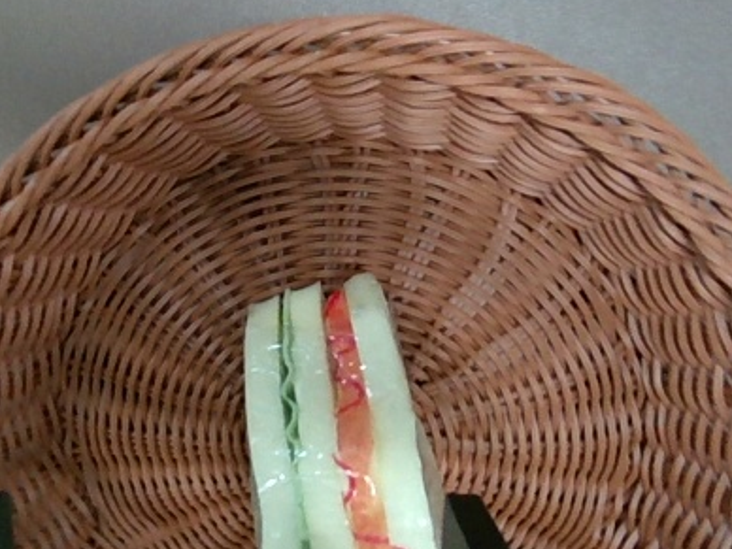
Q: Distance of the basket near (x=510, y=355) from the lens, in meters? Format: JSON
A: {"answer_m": 0.265}
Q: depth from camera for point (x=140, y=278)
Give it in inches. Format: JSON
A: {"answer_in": 10.2}
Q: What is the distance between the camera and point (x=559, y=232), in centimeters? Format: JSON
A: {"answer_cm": 25.7}
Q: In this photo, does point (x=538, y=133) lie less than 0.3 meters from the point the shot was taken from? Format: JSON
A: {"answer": true}
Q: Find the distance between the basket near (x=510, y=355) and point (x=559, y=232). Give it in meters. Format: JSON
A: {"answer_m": 0.046}
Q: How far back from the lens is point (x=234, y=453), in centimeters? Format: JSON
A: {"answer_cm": 27.6}
